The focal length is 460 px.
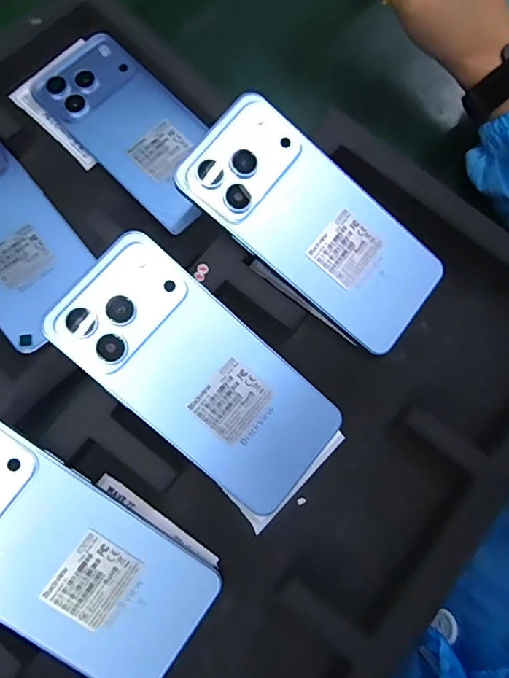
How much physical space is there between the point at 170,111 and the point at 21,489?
0.272m

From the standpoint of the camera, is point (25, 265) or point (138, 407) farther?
point (25, 265)

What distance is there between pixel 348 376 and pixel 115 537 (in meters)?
0.157

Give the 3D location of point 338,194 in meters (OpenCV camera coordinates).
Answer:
(0.051, -0.088, 0.281)

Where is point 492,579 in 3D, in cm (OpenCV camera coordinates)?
(13.1, 13.3, 25.6)

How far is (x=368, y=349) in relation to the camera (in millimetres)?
278

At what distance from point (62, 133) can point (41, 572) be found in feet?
0.956

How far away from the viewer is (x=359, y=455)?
270 millimetres

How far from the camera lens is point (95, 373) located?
0.805 ft

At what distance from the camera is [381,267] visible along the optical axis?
0.283 meters

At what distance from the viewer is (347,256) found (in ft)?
0.918

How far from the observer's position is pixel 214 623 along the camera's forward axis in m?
0.256

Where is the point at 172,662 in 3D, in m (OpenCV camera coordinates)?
(-0.043, 0.170, 0.244)

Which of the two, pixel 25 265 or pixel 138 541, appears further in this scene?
pixel 25 265

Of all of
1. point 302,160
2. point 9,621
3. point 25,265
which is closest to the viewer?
point 9,621

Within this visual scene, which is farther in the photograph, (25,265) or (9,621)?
(25,265)

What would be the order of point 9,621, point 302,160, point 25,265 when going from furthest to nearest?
1. point 25,265
2. point 302,160
3. point 9,621

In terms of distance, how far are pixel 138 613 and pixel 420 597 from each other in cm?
14.8

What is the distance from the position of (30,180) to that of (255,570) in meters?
0.296

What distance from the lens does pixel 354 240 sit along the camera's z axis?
0.281 metres

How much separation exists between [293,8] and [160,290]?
27.8 cm

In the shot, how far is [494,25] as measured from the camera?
0.289 meters

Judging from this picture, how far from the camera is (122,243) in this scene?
0.828 feet
